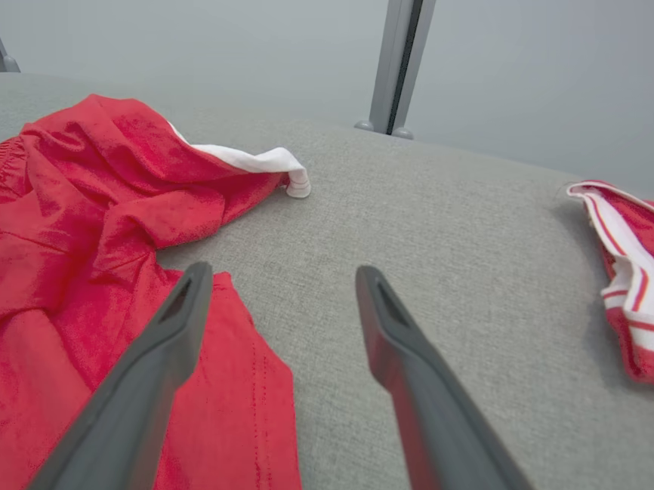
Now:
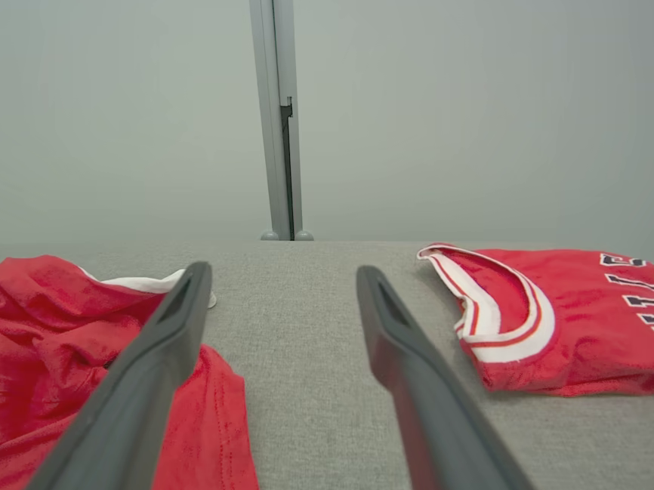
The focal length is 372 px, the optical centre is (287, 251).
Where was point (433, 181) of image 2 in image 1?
[586, 99]
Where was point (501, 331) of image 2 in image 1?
out of view
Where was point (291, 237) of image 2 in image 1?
[388, 132]
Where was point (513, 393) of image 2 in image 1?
out of view
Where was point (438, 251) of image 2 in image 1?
[596, 190]
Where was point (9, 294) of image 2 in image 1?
[90, 138]
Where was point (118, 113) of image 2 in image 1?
out of view
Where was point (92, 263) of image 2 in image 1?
[181, 119]
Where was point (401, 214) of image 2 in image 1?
[528, 132]
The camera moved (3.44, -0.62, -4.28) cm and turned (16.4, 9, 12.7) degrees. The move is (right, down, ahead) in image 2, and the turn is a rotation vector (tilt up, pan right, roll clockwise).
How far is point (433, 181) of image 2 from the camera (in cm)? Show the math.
Same point in image 1: (586, 99)
Lens distortion: too large to triangulate
Depth by eye ≈ 67.6 cm
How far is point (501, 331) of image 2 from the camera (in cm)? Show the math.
Same point in image 1: out of view, so can't triangulate
Depth by eye ≈ 24.3 cm
